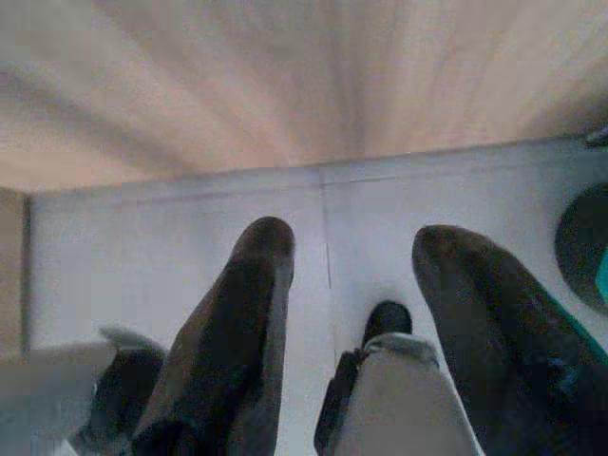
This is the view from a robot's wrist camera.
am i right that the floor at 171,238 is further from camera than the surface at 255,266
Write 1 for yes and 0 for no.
1

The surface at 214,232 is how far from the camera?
~636 millimetres

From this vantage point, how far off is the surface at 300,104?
~358 millimetres

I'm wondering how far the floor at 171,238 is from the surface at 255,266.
~616 millimetres

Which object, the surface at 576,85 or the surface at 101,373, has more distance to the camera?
the surface at 576,85

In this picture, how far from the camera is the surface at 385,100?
~366 millimetres

